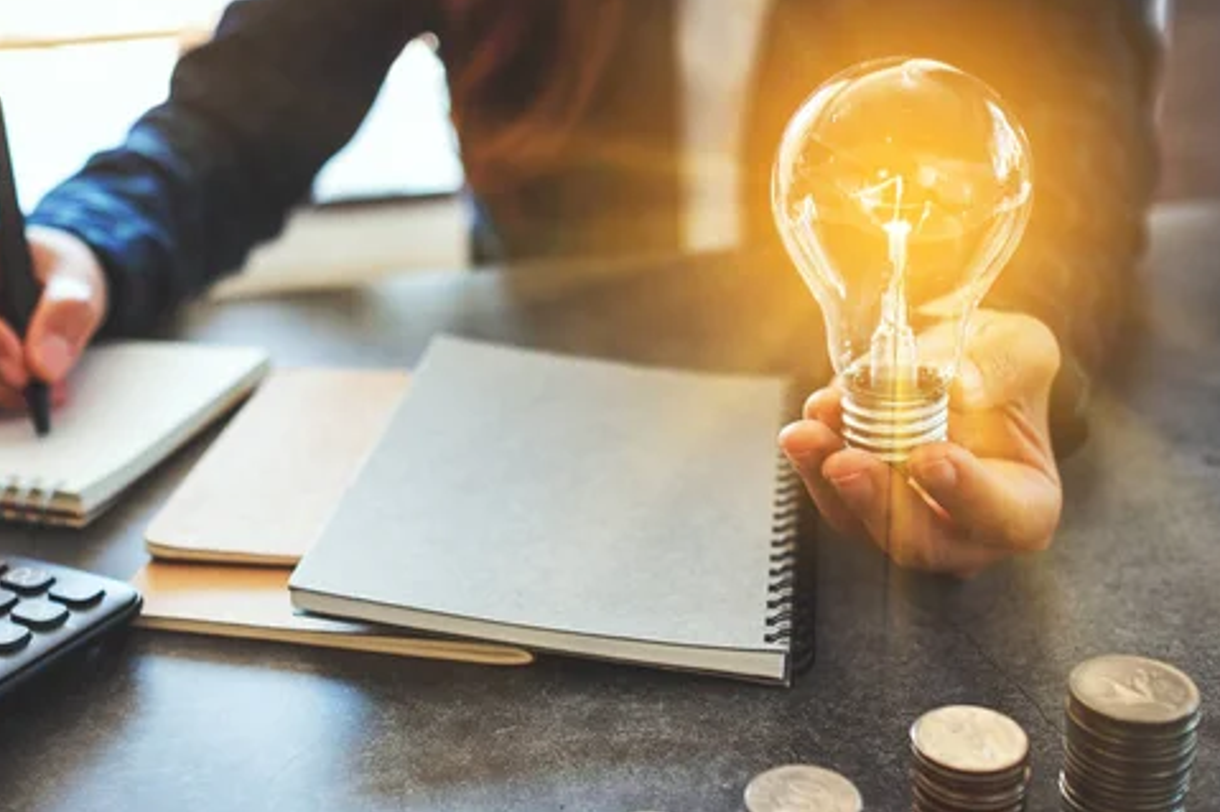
Q: is the black pen at [14, 253] behind point [994, 189] depth-wise
True or false?
A: true
Q: Depth check: is point [174, 456] in front of point [1025, 454] from the camera's point of view? True or false?
A: false
Q: What distance separates the beige notebook at [77, 444] from the camera, in millimeters?
A: 685 mm
Q: From where this photo was taken, how far away is point [36, 472], in millimeters?
A: 667 mm
